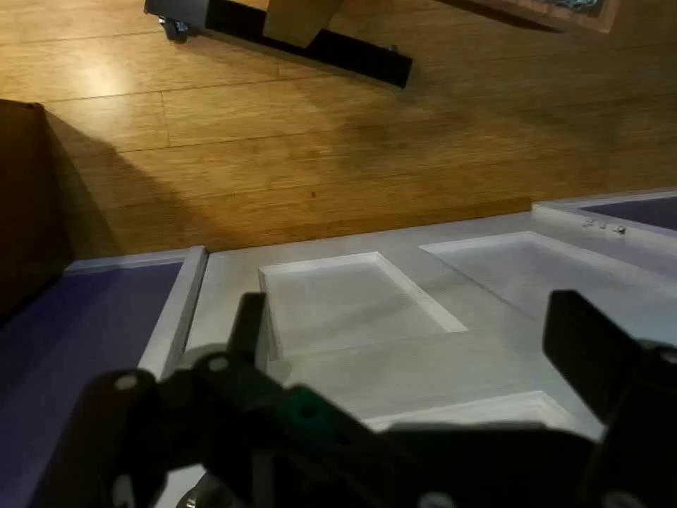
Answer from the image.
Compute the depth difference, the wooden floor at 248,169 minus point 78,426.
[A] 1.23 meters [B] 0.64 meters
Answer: A
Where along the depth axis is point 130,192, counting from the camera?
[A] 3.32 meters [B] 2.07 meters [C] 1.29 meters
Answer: C
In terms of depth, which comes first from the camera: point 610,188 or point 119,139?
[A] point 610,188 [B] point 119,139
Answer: B
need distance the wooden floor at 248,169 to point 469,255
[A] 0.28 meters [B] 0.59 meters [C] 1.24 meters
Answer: B
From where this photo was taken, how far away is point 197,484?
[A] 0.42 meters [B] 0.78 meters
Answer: A
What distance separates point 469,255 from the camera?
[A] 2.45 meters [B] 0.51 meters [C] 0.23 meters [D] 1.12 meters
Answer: D
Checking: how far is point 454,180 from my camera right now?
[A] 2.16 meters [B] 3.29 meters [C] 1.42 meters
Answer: C
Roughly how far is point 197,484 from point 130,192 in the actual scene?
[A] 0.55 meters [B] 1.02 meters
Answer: B
